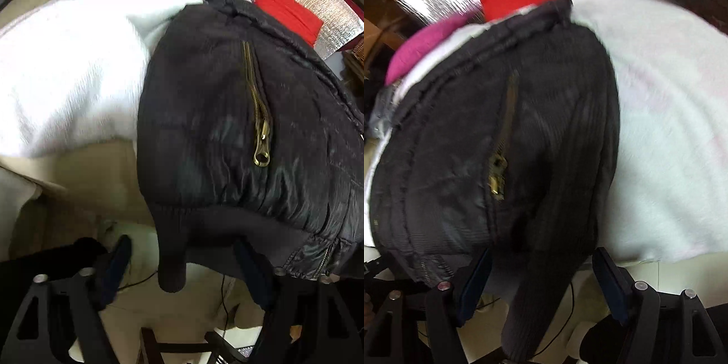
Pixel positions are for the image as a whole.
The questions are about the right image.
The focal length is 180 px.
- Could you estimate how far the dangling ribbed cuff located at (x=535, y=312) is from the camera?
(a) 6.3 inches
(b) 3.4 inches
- (b) 3.4 inches
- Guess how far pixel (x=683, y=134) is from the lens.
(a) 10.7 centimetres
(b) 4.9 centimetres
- (a) 10.7 centimetres
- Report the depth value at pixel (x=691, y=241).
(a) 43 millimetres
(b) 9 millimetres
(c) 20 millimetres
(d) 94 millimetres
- (d) 94 millimetres
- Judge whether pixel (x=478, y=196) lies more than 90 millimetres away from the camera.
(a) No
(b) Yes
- (b) Yes
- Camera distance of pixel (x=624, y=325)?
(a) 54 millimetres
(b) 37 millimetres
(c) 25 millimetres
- (a) 54 millimetres
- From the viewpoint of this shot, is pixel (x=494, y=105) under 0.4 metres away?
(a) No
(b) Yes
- (b) Yes
